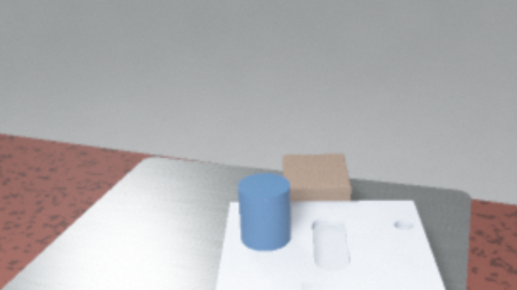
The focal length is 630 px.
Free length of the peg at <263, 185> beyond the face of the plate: 0.052 meters
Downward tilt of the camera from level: 24 deg
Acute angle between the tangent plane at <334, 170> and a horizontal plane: 0 deg
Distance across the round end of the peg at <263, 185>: 0.045 meters
